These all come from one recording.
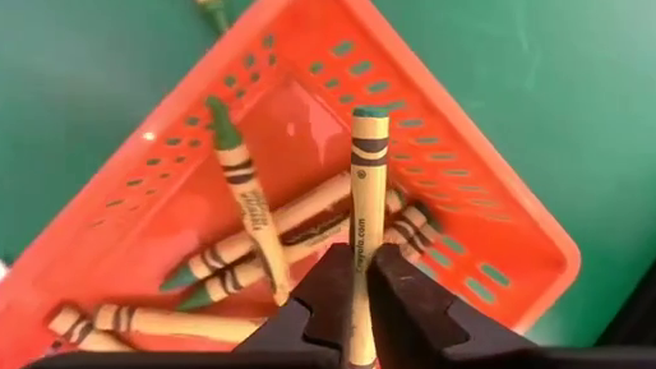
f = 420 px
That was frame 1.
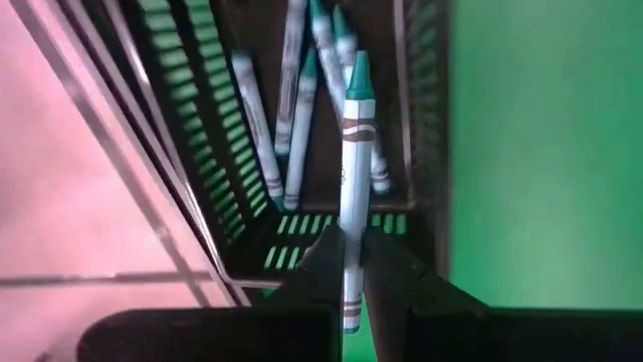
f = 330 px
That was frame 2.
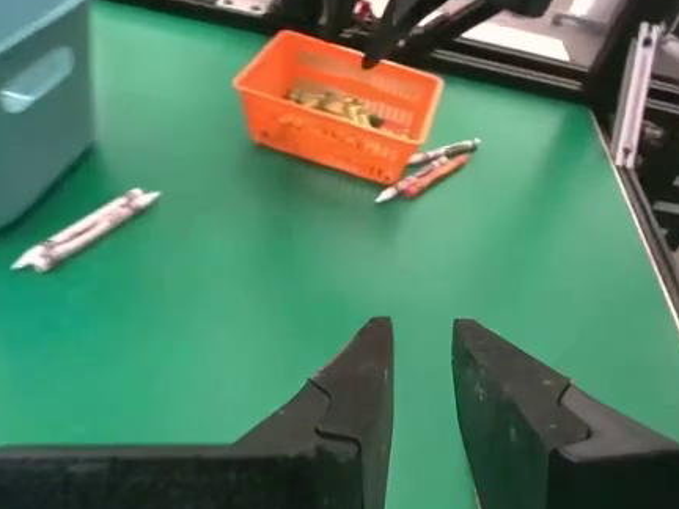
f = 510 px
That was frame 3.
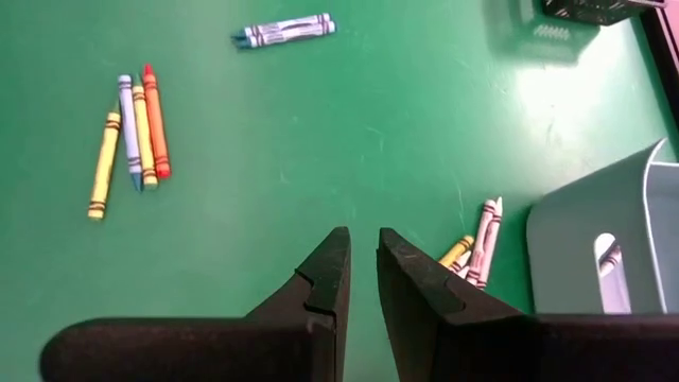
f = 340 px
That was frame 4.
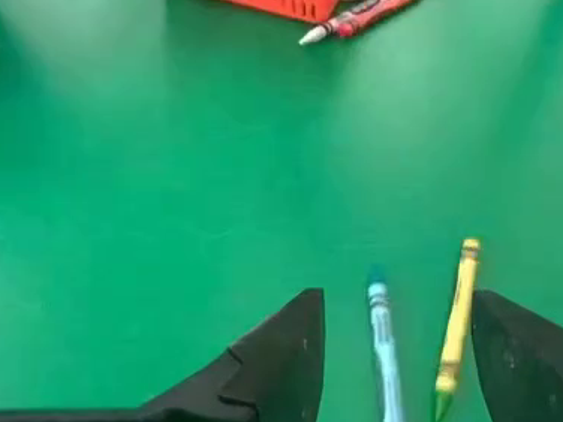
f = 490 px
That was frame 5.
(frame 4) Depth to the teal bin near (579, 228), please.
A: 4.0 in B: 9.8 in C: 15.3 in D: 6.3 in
B
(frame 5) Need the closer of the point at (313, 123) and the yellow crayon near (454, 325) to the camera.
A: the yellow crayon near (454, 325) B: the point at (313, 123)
A
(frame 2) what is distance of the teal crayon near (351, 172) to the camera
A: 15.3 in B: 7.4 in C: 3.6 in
C
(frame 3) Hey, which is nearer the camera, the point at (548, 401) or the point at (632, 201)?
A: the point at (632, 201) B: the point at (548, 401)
B
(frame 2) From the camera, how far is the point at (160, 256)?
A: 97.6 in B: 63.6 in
B
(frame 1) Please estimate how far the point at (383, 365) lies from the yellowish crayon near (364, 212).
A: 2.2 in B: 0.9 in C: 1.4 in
C
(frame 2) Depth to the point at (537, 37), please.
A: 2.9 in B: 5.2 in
B
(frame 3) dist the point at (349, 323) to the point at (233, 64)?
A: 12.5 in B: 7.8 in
A
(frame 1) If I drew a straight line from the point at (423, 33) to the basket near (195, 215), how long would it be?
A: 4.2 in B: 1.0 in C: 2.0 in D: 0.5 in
A
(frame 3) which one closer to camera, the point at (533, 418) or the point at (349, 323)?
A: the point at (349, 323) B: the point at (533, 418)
B
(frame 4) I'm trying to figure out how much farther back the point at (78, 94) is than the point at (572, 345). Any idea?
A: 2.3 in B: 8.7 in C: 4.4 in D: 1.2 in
B
